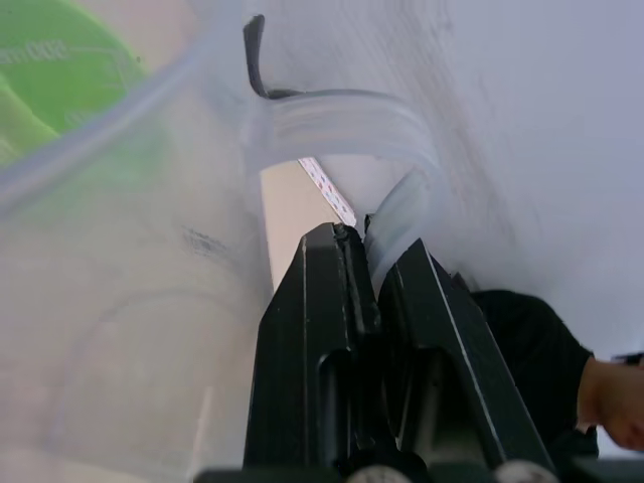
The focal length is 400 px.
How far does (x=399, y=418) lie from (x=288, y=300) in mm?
27

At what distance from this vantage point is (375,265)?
6.9 centimetres

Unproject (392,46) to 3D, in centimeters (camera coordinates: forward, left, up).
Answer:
(65.1, -11.8, 31.8)

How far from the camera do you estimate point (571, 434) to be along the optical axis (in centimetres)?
83.1

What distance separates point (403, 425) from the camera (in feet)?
0.213

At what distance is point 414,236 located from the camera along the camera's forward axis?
0.222ft

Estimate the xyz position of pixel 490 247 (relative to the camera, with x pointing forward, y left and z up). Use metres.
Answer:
(0.833, -0.358, -0.020)

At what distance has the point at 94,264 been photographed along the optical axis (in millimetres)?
246

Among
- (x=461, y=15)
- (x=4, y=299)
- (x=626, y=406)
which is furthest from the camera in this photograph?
(x=626, y=406)

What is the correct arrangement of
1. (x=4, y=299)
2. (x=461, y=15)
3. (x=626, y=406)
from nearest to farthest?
(x=4, y=299) → (x=461, y=15) → (x=626, y=406)

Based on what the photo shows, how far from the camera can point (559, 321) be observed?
0.816 m

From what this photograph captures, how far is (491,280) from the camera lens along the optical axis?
2.875 ft

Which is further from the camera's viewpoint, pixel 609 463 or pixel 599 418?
pixel 599 418

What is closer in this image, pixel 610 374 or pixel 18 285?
pixel 18 285

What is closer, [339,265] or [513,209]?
[339,265]

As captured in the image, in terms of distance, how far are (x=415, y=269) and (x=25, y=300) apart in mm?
237

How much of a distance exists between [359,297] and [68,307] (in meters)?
0.235

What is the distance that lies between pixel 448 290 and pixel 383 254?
1.2 centimetres

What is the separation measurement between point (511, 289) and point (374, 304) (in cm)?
93.0

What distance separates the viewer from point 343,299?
0.062 meters

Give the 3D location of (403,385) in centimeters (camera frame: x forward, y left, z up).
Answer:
(6.2, -1.3, -2.4)

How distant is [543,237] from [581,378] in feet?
1.022

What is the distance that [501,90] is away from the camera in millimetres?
625
